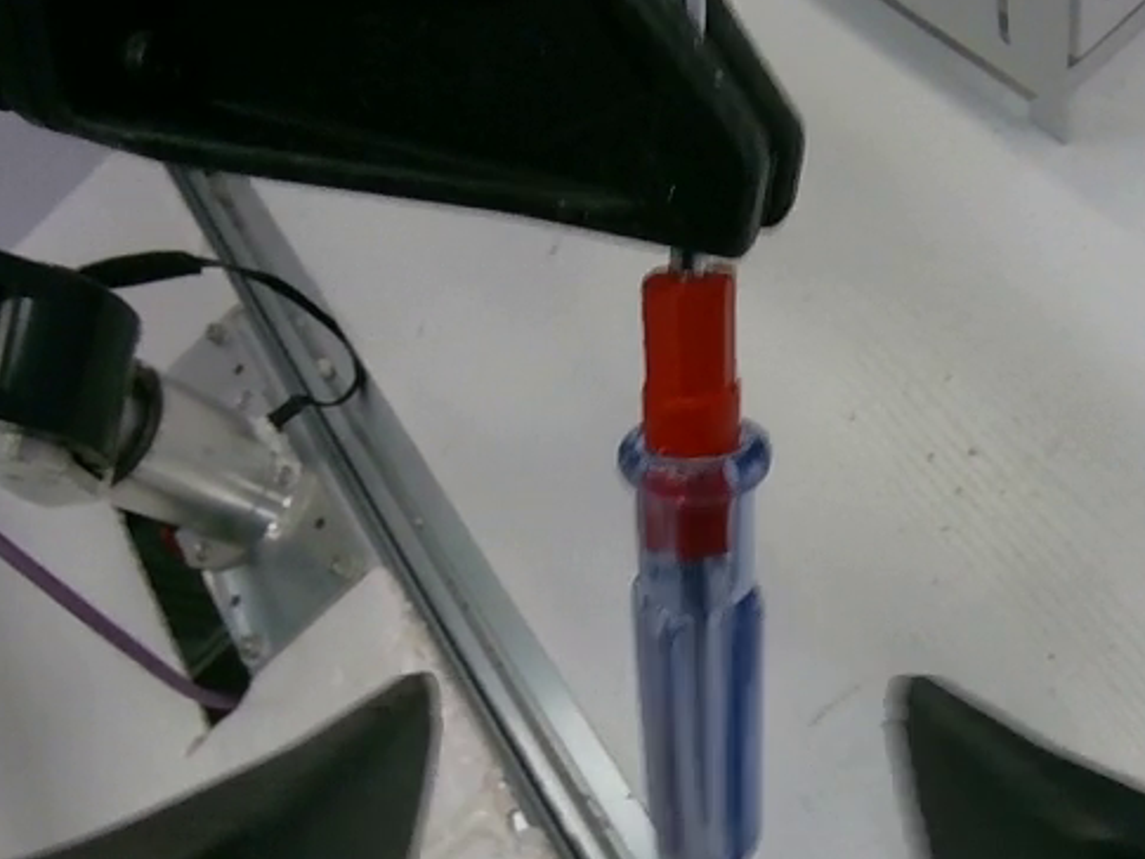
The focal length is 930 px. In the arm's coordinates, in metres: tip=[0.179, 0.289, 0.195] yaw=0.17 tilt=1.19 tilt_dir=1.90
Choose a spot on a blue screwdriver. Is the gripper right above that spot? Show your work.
Blue screwdriver: at (692, 669)
Going straight down, the gripper lands at: (881, 790)
Offset right in the image ≈ 0.009 m (measured parallel to the ground, though from here the point appears left of the landing spot)
Offset up in the image ≈ 0.001 m
Image right, in the arm's axes = (cos(yaw), sin(yaw)) = (cos(0.17), sin(0.17)) = (0.986, 0.169)
Image up, in the arm's axes = (-sin(yaw), cos(yaw)) = (-0.169, 0.986)
Move = offset right * image right + offset up * image up = 0.009 * (0.986, 0.169) + 0.001 * (-0.169, 0.986) = (0.009, 0.003) m
Target = tip + move = (0.179, 0.289) + (0.009, 0.003) = (0.188, 0.292) m
Distance to move = sqrt(0.009^2 + 0.003^2) = 0.009 m
Lined up (within 0.02 m)? 0.009 < 0.02, so yes
